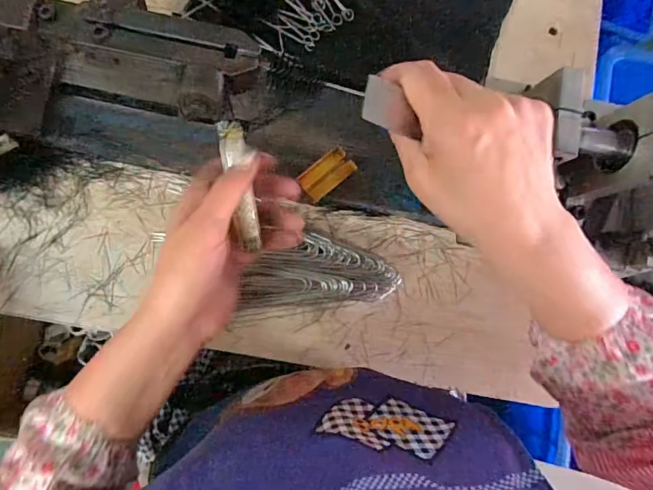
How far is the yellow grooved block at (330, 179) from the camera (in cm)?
40.8
